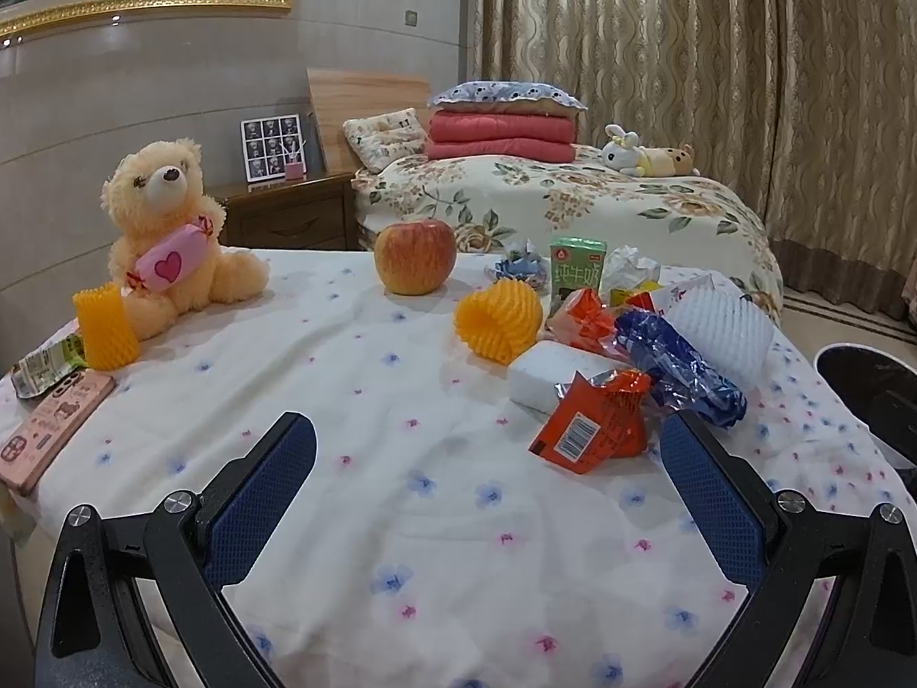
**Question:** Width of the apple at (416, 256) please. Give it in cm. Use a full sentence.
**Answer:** To fit around the apple at (416, 256), the fingers should spread 8.8 cm.

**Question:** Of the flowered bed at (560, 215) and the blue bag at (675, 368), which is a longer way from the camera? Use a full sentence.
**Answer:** Looking at the flowered bed at (560, 215) and the blue bag at (675, 368), the one further back is the flowered bed.

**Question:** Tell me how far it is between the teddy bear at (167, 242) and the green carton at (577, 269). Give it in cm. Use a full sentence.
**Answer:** Measured point to point, the teddy bear at (167, 242) and the green carton at (577, 269) are 40.5 cm apart.

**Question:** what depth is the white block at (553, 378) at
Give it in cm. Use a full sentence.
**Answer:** In this image, the depth of the white block at (553, 378) is roughly 26.2 cm.

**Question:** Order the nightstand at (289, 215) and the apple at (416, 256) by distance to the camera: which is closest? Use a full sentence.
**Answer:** Of the nightstand at (289, 215) and the apple at (416, 256), the lower depth value goes to the apple.

